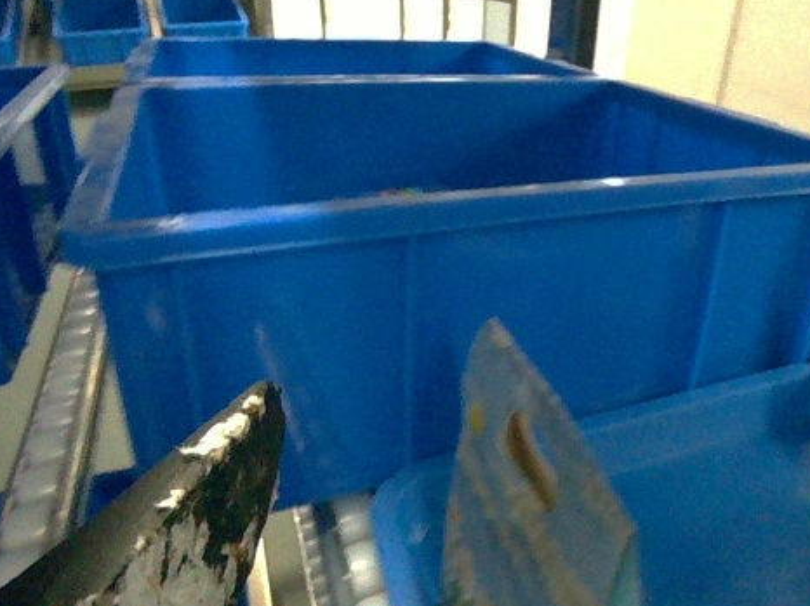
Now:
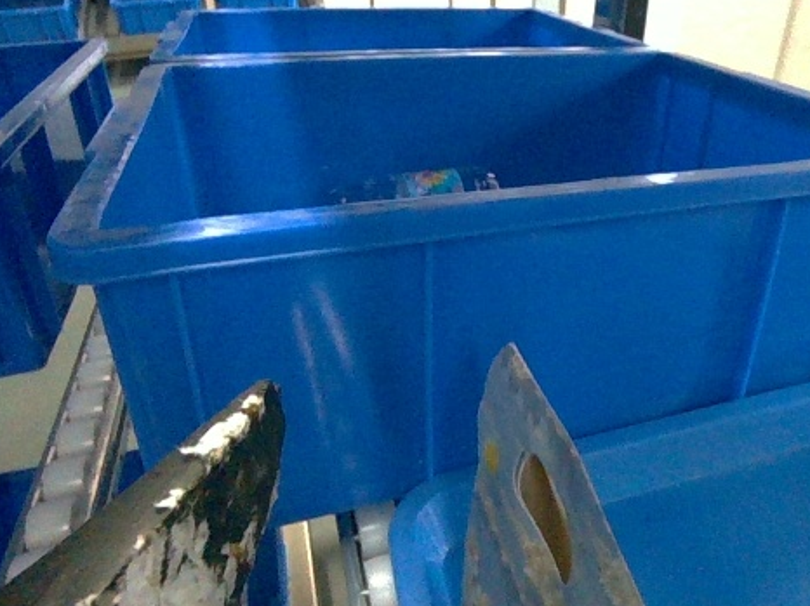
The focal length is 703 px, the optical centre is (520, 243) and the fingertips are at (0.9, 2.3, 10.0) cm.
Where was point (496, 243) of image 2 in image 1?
[469, 239]
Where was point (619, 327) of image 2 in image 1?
[581, 320]
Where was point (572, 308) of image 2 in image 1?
[538, 301]
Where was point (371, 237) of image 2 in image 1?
[359, 230]
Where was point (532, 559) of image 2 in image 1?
[517, 502]
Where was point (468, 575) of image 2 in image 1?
[449, 542]
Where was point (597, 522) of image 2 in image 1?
[578, 451]
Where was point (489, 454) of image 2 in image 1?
[474, 418]
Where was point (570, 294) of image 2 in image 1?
[537, 288]
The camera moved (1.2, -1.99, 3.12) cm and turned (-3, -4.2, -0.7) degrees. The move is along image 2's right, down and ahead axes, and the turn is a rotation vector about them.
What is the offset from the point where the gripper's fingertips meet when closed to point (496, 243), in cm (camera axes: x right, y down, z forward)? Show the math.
Match in image 1: (469, 239)
Lens distortion: small
With the camera's turn undone = (469, 239) rotated by (3, 4.2, 0.7) degrees = (521, 202)
Parallax in y = 202 - 243 = -41 px
Pixels from centre = 202 - 243 = -41 px
Depth = (focal length · move down - pixels from centre · move ahead) / parallax = (703 · (-1.99) - (-41) · 3.12) / (-41) = (-1398.97 - (-127.92)) / (-41) = -1271.05 / (-41) = 31.0 cm
Right of the camera = (x - centre x) · depth / focal length = (496 - 520) · 31.0 / 703 = -1.1 cm
Down from the camera = (y - centre y) · depth / focal length = (243 - 243) · 31.0 / 703 = 0.0 cm
From the fingertips = (right, down, depth) - fingertips = (-1.1, 0.0, 31.0) - (0.9, 2.3, 10.0) = (-2.0, -2.3, 21.0) cm
Would closing now pinch that exact spot? no
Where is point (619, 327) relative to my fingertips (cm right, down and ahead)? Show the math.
Match in image 1: (581, 320)
Lens distortion: small
With the camera's turn undone = (581, 320) rotated by (3, 4.2, 0.7) degrees = (632, 284)
Parallax in y = 284 - 327 = -43 px
Pixels from centre = 284 - 243 = 41 px
Depth = (focal length · move down - pixels from centre · move ahead) / parallax = (703 · (-1.99) - 41 · 3.12) / (-43) = (-1398.97 - 127.92) / (-43) = -1526.89 / (-43) = 35.5 cm
Right of the camera = (x - centre x) · depth / focal length = (619 - 520) · 35.5 / 703 = 5.0 cm
Down from the camera = (y - centre y) · depth / focal length = (327 - 243) · 35.5 / 703 = 4.2 cm
From the fingertips = (right, down, depth) - fingertips = (5.0, 4.2, 35.5) - (0.9, 2.3, 10.0) = (4.1, 1.9, 25.5) cm
Would closing now pinch that exact spot? no
